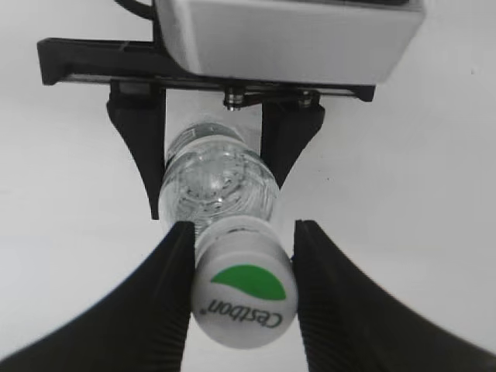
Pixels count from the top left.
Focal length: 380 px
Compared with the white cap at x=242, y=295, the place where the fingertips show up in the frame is higher.
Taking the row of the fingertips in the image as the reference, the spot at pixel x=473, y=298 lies below it.
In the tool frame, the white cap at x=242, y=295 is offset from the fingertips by 0.001 metres to the left, 0.000 metres down and 0.019 metres back.
